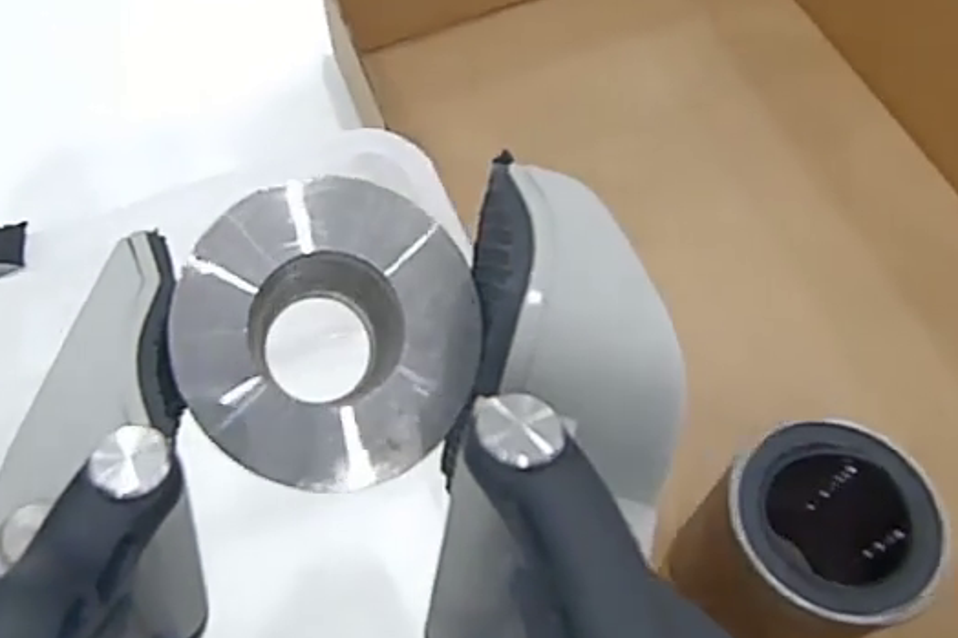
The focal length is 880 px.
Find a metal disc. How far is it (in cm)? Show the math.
Pixel: (339, 236)
Edges: (302, 182), (348, 489)
Span in pixels = sqrt((348 - 302)^2 + (489 - 182)^2) = 310 px
True span: about 4.0 cm
Distance = focal length * true span / span in pixels = 880 * 4.0 / 310 = 11.4 cm
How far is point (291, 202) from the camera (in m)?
0.117
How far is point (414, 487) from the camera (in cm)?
29.3
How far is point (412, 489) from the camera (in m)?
0.292
